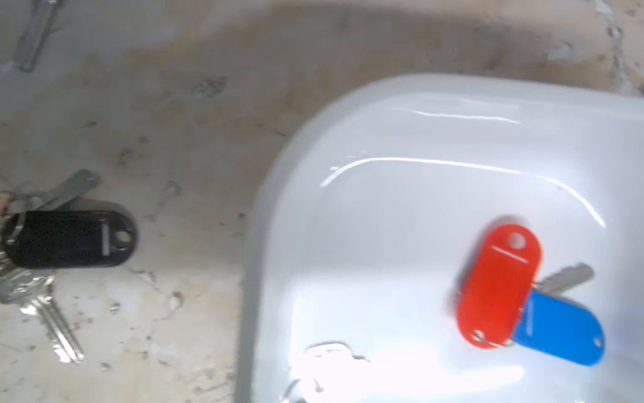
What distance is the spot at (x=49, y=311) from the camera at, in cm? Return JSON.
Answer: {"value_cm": 17.4}
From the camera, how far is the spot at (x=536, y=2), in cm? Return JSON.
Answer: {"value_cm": 17.5}
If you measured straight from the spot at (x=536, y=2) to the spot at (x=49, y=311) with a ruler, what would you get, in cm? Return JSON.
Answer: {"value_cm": 23.3}
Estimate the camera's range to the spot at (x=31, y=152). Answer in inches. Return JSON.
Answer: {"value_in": 6.7}
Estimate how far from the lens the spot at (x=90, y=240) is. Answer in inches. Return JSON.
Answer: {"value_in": 6.6}
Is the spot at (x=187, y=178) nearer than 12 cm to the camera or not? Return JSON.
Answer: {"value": false}
